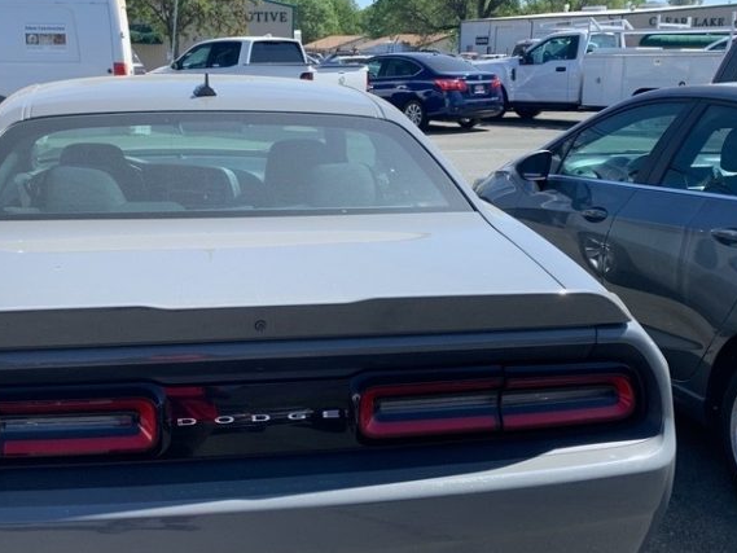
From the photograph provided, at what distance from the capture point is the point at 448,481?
2.13 m

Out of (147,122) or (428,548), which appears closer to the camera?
(428,548)

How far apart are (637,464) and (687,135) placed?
273 cm

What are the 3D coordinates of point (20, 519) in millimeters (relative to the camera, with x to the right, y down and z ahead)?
(-705, 493, 1916)

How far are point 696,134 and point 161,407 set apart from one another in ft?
11.0

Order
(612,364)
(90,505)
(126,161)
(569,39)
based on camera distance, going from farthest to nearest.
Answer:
(569,39)
(126,161)
(612,364)
(90,505)

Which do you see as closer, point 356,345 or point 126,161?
point 356,345

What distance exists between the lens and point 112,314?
203cm

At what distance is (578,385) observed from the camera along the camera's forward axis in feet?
7.61

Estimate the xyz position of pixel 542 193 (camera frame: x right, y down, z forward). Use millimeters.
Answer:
(936, -446, 5433)

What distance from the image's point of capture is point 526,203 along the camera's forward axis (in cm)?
548

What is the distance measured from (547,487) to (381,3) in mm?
77970

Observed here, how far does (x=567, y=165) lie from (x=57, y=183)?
3.21 meters

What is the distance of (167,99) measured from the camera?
360 centimetres

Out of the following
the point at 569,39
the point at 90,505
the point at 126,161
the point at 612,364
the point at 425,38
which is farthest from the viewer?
the point at 425,38

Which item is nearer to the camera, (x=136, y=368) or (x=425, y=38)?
(x=136, y=368)

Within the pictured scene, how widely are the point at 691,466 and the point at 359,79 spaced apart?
631 inches

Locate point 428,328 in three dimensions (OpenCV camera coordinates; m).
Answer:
(0.13, 0.12, 2.17)

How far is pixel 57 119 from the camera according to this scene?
11.2ft

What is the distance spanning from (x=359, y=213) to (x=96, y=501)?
4.83ft

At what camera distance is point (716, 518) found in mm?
3892

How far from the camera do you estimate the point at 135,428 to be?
206 centimetres

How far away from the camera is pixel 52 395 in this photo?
2.03 m
